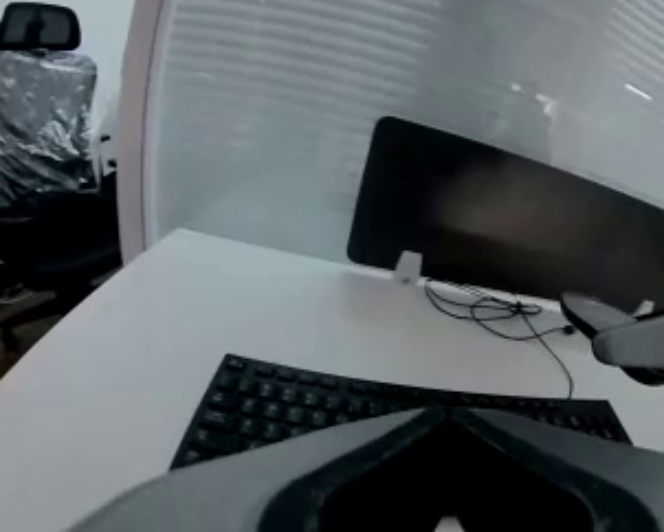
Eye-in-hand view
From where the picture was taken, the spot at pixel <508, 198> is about 46 cm away.
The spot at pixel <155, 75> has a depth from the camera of 51 cm.
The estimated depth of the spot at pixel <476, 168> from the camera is 44 cm.
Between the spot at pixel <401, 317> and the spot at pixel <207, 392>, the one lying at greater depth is the spot at pixel <401, 317>.
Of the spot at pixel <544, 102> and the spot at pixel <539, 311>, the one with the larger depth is the spot at pixel <539, 311>.
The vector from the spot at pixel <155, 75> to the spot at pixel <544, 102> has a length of 64 cm.
